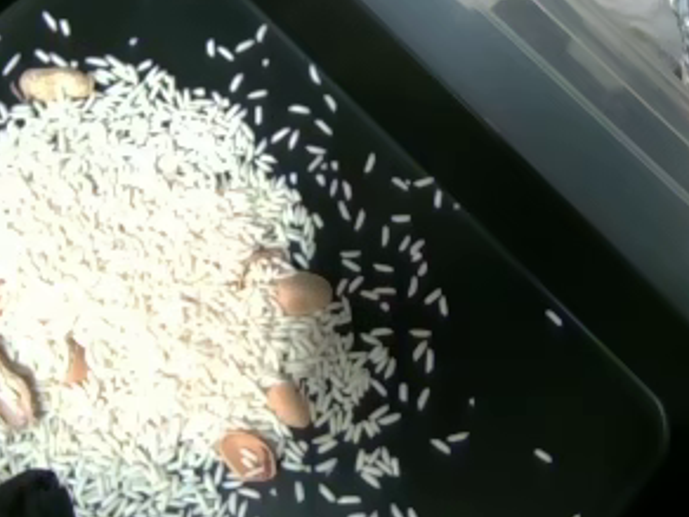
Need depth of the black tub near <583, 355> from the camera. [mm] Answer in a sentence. In this image, the depth of the black tub near <583, 355> is roughly 245mm.
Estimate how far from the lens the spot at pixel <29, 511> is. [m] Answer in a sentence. The camera sees the spot at pixel <29, 511> at a depth of 0.088m.
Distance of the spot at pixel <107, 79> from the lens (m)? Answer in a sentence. Along the camera's viewing axis, the spot at pixel <107, 79> is 0.240m out.
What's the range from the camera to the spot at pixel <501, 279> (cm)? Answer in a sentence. The camera sees the spot at pixel <501, 279> at a depth of 24.5cm.
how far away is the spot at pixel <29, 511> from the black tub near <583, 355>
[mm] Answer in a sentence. The actual distance between the black tub near <583, 355> and the spot at pixel <29, 511> is close to 193mm.
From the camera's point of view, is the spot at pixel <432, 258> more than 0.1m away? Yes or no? Yes.
